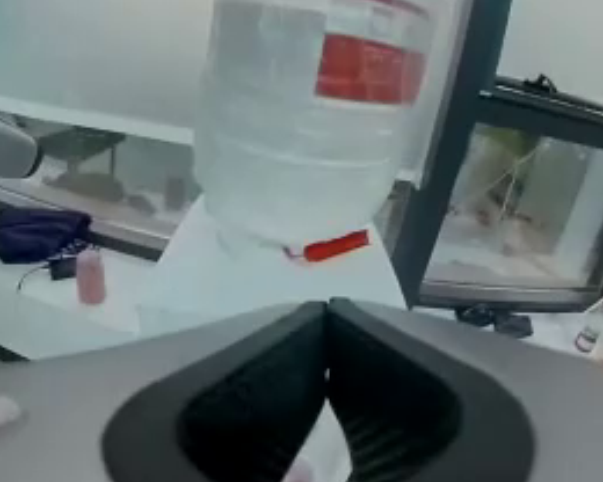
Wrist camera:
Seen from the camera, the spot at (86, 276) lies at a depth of 877 millimeters.
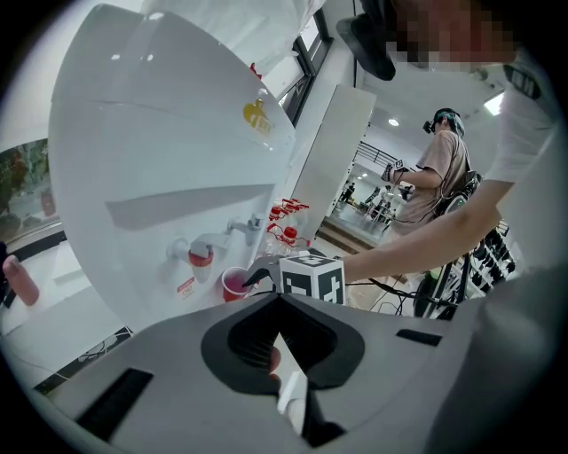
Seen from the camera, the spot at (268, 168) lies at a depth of 181 millimeters.
